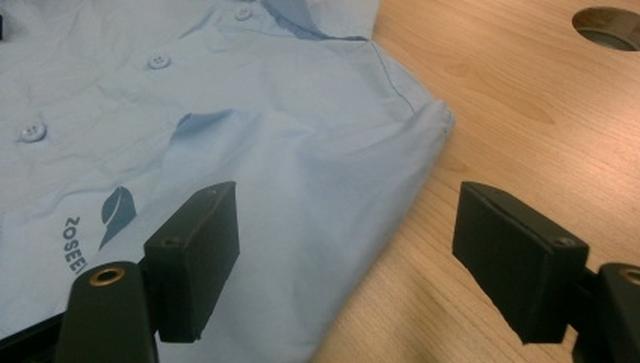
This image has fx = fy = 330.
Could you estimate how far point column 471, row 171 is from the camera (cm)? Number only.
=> 15.3
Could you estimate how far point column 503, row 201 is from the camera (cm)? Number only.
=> 8.2
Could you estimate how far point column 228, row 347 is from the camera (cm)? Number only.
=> 10.6
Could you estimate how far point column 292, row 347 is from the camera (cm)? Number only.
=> 10.4
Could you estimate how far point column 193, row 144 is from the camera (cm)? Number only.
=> 15.4
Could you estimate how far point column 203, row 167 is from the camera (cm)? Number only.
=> 14.9
